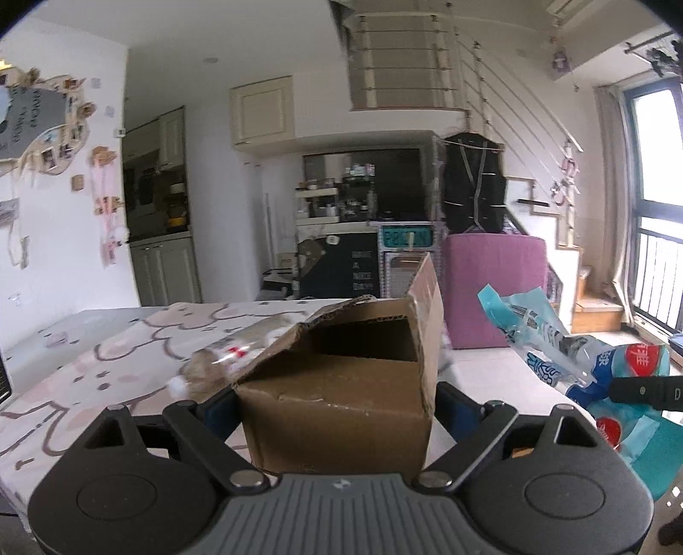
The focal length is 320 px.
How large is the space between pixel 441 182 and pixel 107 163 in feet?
6.180

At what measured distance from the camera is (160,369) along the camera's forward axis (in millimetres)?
458

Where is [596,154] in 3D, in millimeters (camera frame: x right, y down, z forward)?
(2281, -1417, 1948)

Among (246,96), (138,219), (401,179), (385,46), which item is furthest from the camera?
(138,219)

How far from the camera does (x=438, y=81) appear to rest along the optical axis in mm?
1687

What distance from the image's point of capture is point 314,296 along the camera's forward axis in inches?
93.56

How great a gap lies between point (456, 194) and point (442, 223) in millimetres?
219

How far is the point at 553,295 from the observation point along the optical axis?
2.028m

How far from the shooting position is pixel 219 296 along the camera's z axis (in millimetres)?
2397

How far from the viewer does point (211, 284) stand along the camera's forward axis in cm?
238.4

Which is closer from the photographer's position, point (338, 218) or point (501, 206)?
point (501, 206)

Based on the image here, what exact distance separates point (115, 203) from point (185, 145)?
4.297 ft

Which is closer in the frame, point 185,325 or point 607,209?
point 185,325

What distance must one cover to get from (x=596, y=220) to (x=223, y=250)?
10.659ft

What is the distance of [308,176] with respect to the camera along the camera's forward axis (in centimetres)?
243.3

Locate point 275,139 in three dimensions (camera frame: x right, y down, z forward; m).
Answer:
(-0.476, -1.176, 1.936)

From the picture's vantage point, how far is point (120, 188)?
1.094 m

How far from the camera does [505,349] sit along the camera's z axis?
1973 millimetres

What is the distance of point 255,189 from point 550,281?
241.3cm

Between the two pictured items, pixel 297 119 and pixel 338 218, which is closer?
pixel 297 119

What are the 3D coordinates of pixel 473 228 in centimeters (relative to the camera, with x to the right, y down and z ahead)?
(84.0, -53.6, 191.9)

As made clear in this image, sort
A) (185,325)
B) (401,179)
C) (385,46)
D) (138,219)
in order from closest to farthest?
(185,325)
(385,46)
(401,179)
(138,219)

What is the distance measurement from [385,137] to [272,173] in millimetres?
1005
